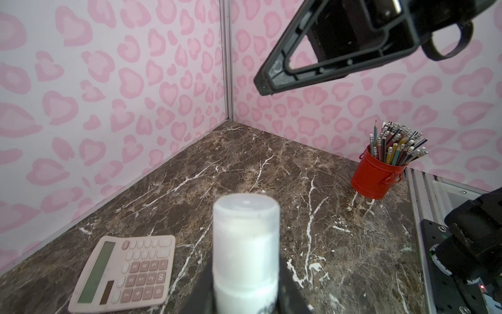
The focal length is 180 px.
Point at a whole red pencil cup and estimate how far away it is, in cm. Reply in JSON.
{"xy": [375, 177], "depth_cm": 45.6}
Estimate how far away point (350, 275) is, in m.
0.348
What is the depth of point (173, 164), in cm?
59.6
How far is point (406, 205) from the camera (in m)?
0.476
